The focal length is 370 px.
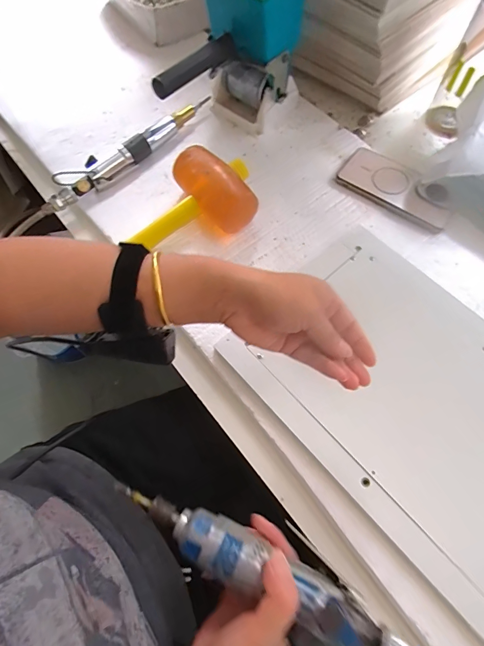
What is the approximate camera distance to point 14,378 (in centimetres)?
125.8

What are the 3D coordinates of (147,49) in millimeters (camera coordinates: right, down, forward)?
(-180, -519, 707)

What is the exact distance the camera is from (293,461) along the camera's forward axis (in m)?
0.392

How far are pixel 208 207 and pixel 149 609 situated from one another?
1.417 feet

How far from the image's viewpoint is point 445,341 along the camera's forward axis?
0.454 m

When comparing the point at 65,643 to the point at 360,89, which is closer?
the point at 65,643

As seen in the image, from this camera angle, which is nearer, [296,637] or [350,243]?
[296,637]

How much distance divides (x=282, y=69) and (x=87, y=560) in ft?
2.021

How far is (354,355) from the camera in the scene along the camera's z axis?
0.326 meters

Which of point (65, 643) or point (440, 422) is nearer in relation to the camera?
point (65, 643)

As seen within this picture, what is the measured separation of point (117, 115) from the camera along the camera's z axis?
616 millimetres

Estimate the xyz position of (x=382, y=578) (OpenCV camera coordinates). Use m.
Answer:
(0.133, 0.242, 0.353)

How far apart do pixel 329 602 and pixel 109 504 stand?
0.723 ft

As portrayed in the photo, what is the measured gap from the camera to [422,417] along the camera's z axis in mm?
444

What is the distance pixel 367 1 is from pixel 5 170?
2.060 ft

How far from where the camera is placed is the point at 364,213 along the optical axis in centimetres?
51.9

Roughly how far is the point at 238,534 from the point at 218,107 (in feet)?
1.993

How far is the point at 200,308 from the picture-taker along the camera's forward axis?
0.313m

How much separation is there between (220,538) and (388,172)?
1.688ft

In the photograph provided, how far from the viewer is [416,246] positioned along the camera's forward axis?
1.636 feet

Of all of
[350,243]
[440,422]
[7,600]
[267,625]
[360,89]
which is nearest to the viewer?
[7,600]

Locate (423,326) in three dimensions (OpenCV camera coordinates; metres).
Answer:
(0.226, 0.005, 0.462)

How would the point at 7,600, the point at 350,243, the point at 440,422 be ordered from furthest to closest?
the point at 350,243, the point at 440,422, the point at 7,600
